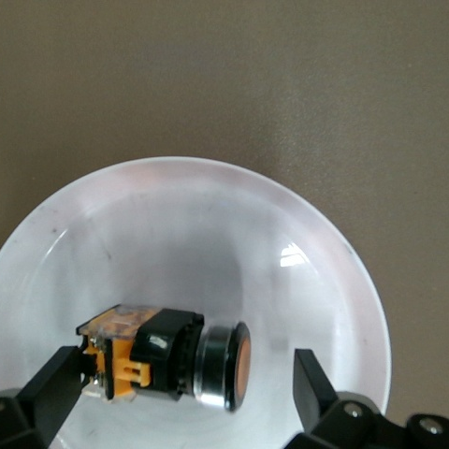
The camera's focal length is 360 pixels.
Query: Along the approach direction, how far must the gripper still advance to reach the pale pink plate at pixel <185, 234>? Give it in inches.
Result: 0.5 in
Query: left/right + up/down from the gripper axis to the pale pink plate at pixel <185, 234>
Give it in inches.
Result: left: 0.1 in / up: 2.2 in
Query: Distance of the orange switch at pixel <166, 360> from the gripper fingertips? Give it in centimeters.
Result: 3.2 cm
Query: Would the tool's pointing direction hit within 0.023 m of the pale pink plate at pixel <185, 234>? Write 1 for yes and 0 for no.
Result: 0
